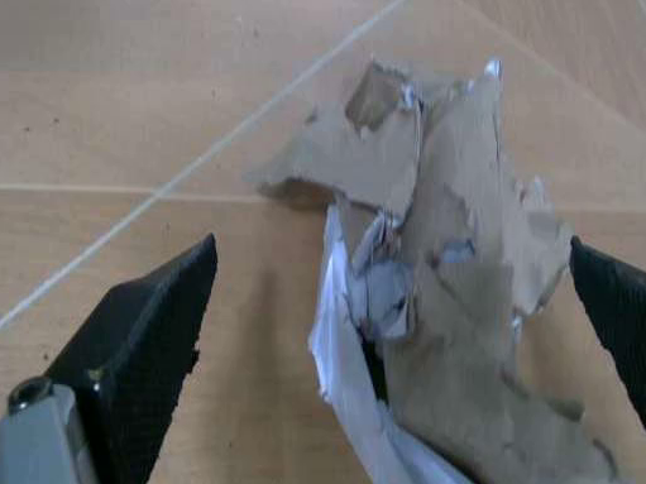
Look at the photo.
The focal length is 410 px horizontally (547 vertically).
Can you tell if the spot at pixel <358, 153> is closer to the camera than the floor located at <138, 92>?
Yes
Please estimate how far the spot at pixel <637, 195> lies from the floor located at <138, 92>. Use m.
0.262 meters
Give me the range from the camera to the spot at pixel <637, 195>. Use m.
0.191 meters
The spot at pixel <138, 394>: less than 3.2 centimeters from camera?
No
